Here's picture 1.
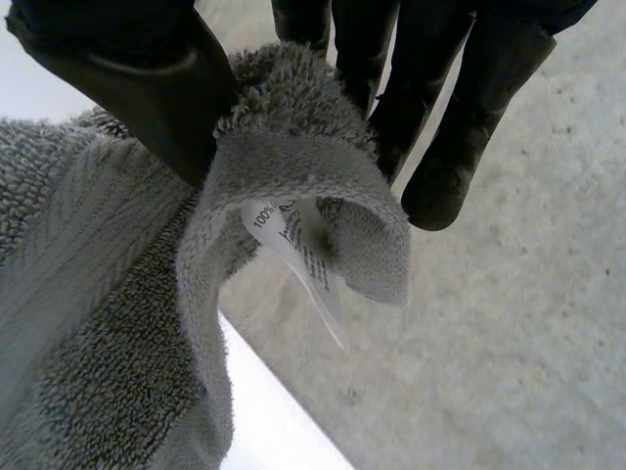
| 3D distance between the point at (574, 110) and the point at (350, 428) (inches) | 22 |
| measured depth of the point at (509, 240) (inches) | 21 |
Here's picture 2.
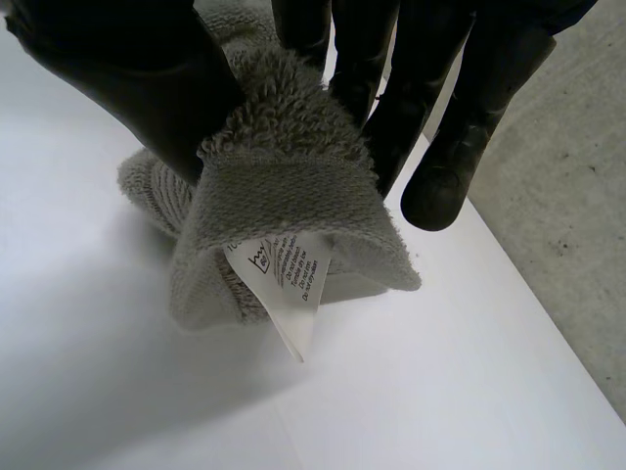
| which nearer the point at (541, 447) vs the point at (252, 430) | point at (252, 430) |
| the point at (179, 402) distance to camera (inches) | 11 |
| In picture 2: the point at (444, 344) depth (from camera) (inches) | 17 |
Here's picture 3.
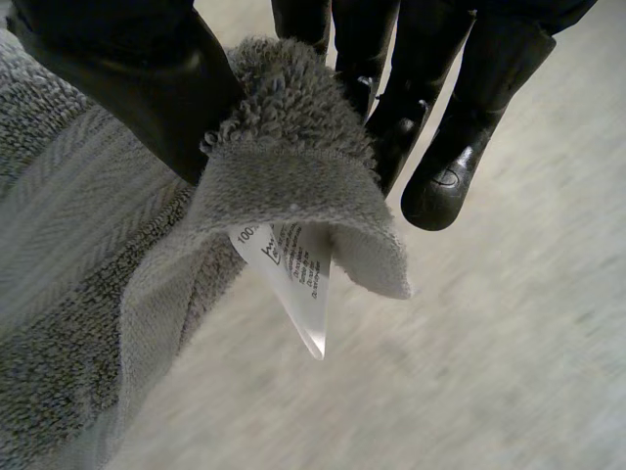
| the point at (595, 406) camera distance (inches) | 21 |
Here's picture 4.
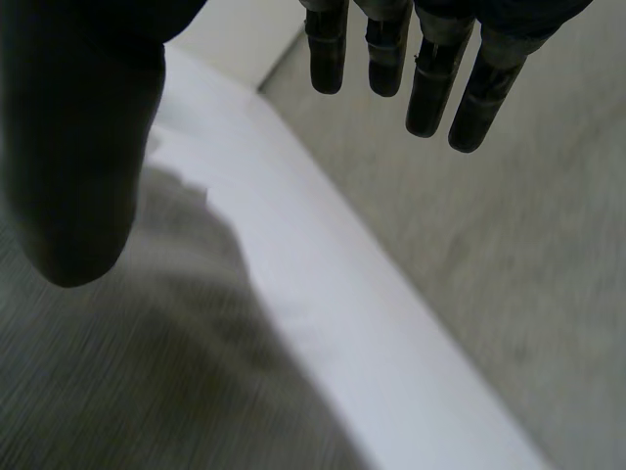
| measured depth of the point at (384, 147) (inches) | 29 |
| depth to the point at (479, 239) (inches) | 25 |
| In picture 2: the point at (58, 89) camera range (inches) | 13 |
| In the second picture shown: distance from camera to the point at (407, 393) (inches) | 15 |
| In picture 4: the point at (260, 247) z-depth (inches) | 18 |
